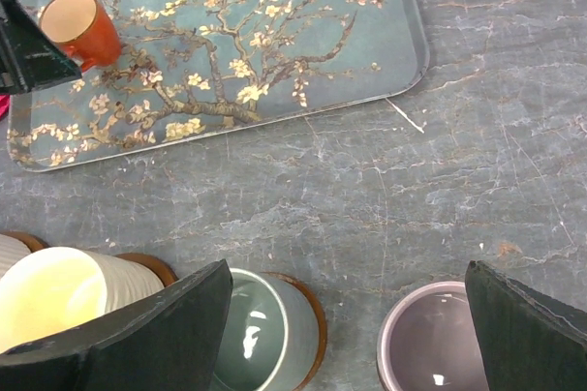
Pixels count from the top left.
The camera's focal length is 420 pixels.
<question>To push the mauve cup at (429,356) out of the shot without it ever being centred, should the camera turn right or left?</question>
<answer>Left</answer>
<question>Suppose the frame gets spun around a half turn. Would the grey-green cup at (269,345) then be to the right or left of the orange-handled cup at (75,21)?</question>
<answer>Left</answer>
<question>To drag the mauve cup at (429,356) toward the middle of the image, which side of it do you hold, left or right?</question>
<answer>Left</answer>
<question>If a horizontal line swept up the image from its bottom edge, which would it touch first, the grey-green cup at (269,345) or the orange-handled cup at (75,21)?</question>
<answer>The grey-green cup</answer>
